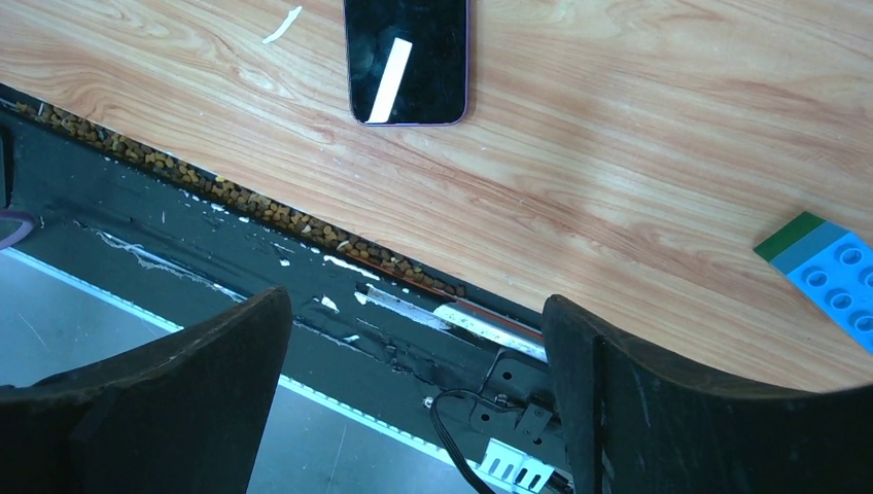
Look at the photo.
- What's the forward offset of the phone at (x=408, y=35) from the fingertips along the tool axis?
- ~6.4 in.
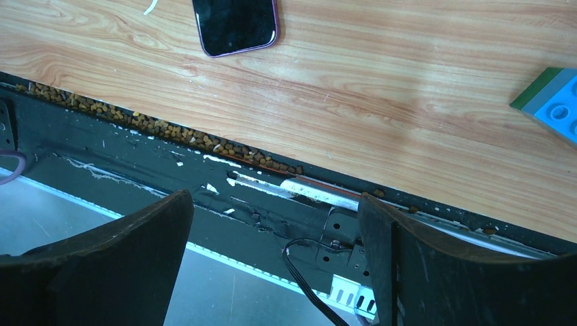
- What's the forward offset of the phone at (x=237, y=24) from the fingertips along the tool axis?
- ~6.1 in.
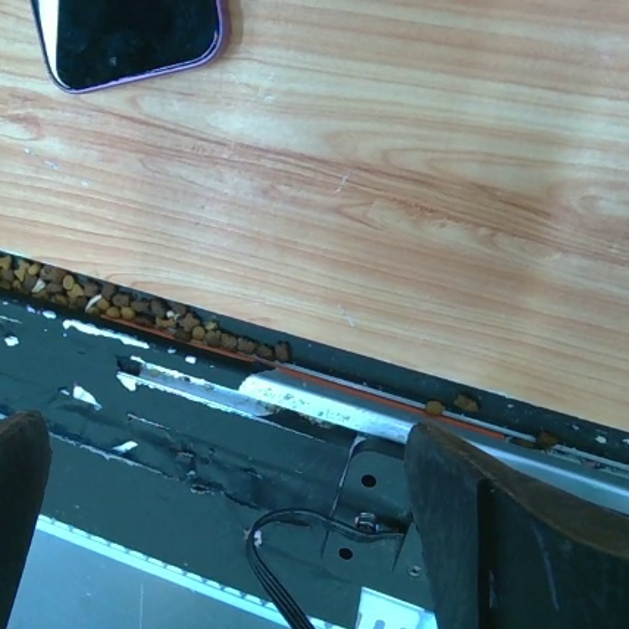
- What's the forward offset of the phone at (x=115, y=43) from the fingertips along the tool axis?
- ~5.6 in.
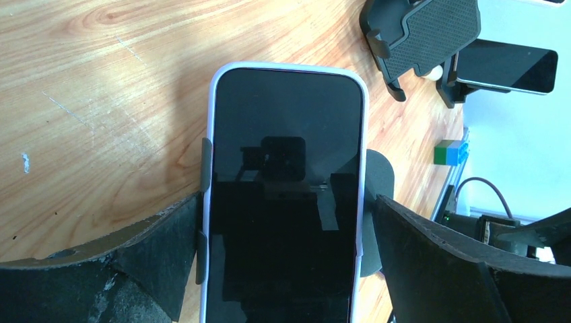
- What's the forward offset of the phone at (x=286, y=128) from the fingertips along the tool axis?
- ~0.7 in.
